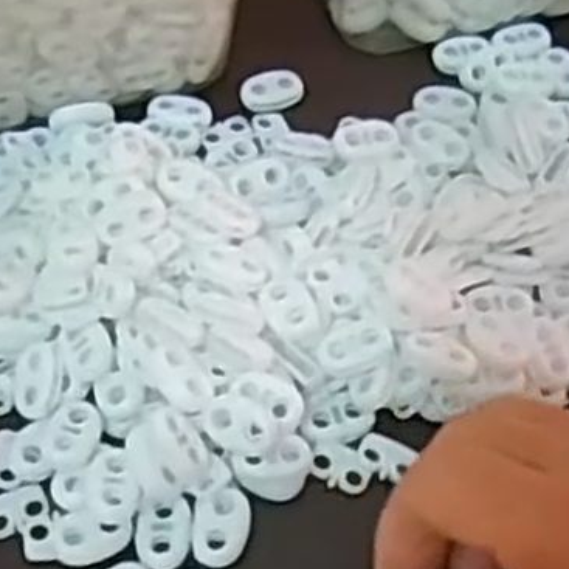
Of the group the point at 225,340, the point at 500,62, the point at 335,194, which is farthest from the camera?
the point at 500,62

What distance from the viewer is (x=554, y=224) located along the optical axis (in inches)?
14.26

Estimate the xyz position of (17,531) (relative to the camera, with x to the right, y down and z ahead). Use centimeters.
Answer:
(-7.4, 6.8, 31.6)

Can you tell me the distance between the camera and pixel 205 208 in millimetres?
352

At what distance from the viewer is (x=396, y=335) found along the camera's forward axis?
0.33 m

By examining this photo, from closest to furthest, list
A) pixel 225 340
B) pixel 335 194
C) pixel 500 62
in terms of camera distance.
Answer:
pixel 225 340 → pixel 335 194 → pixel 500 62

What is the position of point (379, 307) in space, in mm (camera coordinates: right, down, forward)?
(28, 7, 333)

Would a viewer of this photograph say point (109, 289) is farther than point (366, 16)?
No

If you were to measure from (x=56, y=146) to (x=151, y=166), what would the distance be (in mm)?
35

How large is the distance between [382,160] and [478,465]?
0.477 feet

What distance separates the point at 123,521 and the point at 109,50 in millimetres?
161

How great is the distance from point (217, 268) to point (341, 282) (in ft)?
0.12

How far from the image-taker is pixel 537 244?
362 millimetres

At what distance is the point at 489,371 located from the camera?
1.082 feet

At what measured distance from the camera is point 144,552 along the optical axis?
1.023 feet

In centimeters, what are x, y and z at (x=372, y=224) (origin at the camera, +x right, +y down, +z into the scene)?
(2.8, -1.9, 35.7)

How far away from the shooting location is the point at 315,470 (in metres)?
0.33

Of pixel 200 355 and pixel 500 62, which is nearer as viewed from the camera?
pixel 200 355

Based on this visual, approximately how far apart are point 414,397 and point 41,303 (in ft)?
0.37

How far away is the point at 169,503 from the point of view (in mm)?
317

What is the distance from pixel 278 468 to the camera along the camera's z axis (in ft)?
1.05

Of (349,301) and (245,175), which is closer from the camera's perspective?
(349,301)

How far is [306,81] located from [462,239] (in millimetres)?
97
